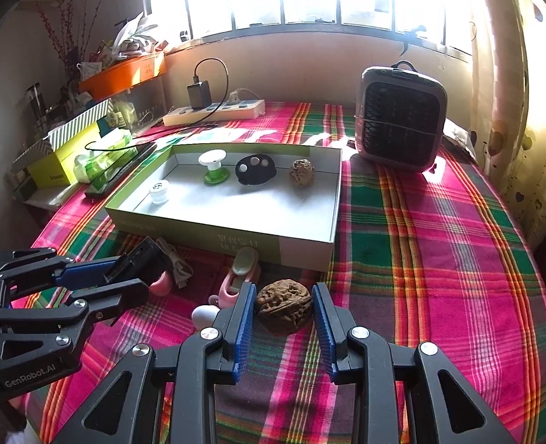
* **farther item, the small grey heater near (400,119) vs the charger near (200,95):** The charger
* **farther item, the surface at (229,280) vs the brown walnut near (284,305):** The surface at (229,280)
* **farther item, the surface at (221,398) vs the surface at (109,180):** The surface at (109,180)
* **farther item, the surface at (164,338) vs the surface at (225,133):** The surface at (225,133)
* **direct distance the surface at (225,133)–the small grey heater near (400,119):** 29.8 cm
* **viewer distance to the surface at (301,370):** 12.4 cm
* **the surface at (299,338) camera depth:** 14.0 cm
